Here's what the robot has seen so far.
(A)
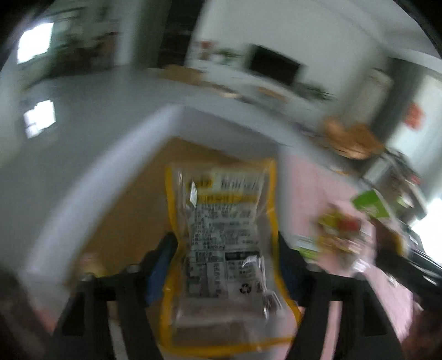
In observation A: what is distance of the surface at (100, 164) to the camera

229 mm

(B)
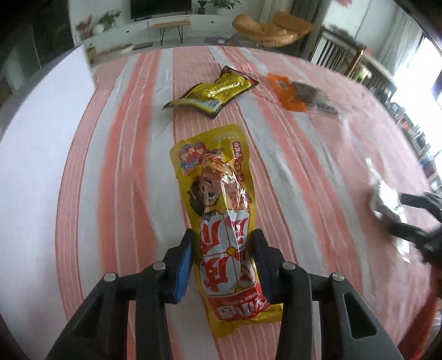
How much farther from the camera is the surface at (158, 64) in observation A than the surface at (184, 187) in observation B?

2349 mm

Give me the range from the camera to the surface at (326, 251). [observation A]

358 mm

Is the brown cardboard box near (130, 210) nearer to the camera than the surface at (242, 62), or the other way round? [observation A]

The brown cardboard box near (130, 210)

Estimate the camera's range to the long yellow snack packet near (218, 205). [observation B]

101 mm

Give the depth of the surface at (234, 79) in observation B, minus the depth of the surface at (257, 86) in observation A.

-2135 mm

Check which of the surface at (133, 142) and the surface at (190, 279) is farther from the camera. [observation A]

The surface at (133, 142)

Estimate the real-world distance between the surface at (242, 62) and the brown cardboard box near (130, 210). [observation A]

2996 mm

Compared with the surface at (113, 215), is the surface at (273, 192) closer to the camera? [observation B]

Nope

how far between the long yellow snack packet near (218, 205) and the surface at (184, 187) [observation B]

28 mm

